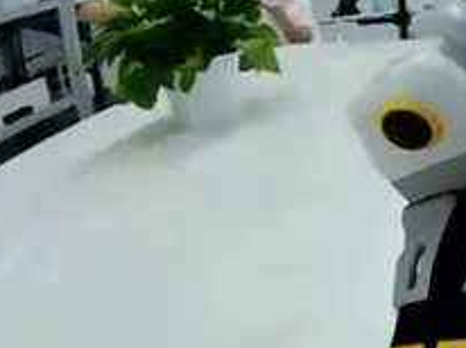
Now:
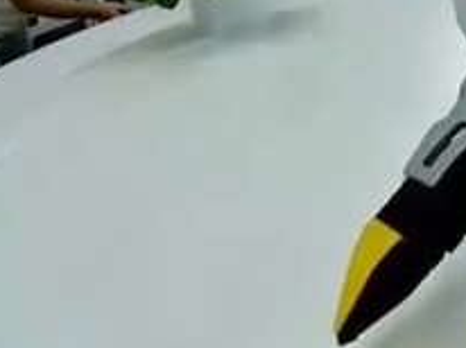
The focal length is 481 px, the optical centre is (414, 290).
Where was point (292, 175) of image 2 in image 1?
[250, 268]
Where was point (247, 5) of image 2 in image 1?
[219, 97]
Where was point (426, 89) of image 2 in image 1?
[370, 171]
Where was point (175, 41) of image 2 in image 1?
[158, 136]
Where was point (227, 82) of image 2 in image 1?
[201, 181]
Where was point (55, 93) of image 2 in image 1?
[55, 195]
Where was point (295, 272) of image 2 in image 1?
out of view
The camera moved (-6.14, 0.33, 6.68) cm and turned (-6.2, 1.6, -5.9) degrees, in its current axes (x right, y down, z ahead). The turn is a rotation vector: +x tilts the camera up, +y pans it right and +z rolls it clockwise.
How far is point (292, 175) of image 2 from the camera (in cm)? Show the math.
In image 1: (250, 268)
Lens distortion: too large to triangulate
Depth by eye ≈ 31.1 cm
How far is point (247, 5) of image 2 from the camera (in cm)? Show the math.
In image 1: (219, 97)
Lens distortion: too large to triangulate
Depth by eye ≈ 65.8 cm
